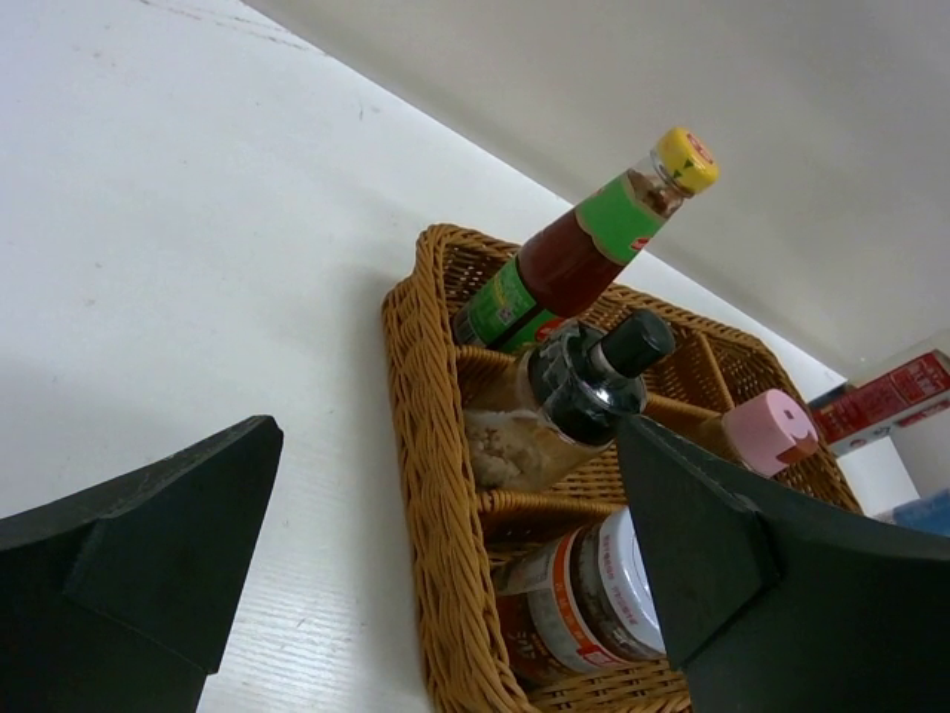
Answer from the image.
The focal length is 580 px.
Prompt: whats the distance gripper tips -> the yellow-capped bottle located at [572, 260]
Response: I'd put it at 18.4 cm.

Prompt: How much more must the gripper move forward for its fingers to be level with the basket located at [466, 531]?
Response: Approx. 2.2 cm.

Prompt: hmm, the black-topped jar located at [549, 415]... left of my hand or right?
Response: Right, as far as I can tell.

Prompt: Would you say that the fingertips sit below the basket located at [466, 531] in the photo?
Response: No.

